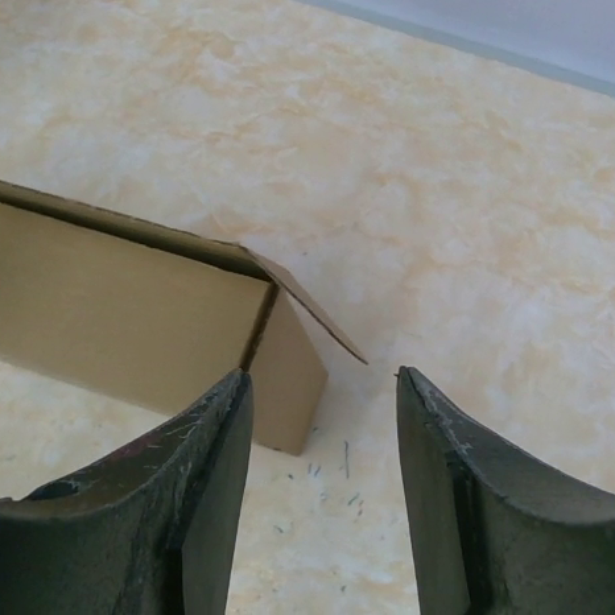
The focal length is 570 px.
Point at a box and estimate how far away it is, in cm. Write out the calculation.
Pixel: (127, 305)
Opposite edges: (32, 370), (84, 205)
Size in the image = √((84 - 32)² + (370 - 205)²) = 173 px
Actual size ≈ 6.9 cm
Distance = focal length · actual size / size in the image = 570 · 6.9 / 173 = 22.7 cm
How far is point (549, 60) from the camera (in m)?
0.508
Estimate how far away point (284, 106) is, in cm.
50.2
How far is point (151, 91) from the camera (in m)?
0.517
